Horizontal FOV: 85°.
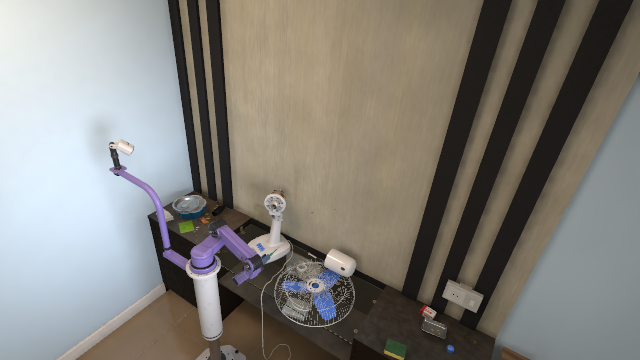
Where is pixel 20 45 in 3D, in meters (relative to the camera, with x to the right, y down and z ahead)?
(-1.296, -0.582, 1.527)

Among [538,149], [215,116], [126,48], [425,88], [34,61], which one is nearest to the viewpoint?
[538,149]

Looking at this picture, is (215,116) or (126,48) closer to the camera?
(126,48)

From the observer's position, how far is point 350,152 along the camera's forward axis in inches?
70.58

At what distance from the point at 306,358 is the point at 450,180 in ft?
5.35

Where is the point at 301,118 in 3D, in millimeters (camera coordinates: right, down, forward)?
(-98, -326, 1873)

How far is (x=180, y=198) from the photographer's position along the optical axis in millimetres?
2442

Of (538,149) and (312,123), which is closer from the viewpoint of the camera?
(538,149)

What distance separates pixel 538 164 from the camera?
1329mm

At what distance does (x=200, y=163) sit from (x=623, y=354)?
2.53m

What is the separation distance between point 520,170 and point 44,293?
8.214ft

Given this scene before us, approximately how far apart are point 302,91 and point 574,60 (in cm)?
112.5

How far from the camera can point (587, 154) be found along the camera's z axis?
49.17 inches

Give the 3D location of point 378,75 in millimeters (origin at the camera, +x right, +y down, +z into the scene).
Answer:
(256, -457, 1545)

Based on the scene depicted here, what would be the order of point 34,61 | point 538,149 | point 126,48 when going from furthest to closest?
point 126,48 → point 34,61 → point 538,149

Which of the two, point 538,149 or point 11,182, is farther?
point 11,182

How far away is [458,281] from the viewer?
5.780 feet

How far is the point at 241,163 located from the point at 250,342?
1.26m

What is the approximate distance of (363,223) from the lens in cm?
194.1

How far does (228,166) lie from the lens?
2.34 meters

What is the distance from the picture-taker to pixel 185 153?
98.75 inches

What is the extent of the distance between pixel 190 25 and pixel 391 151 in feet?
4.42

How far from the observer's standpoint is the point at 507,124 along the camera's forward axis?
1330mm
